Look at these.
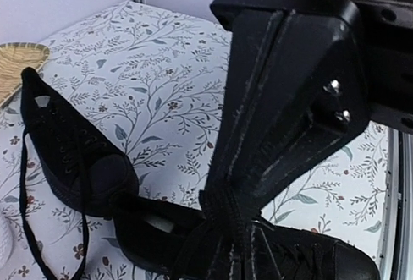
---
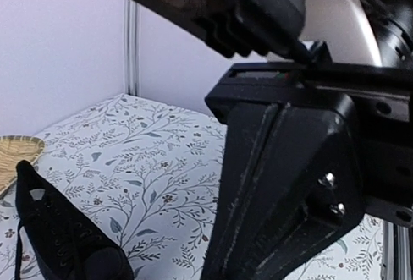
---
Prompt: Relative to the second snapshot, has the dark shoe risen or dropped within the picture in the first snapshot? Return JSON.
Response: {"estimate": "risen"}

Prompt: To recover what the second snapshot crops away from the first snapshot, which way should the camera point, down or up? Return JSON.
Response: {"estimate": "down"}

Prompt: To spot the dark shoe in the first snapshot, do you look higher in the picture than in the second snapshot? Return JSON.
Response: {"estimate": "yes"}

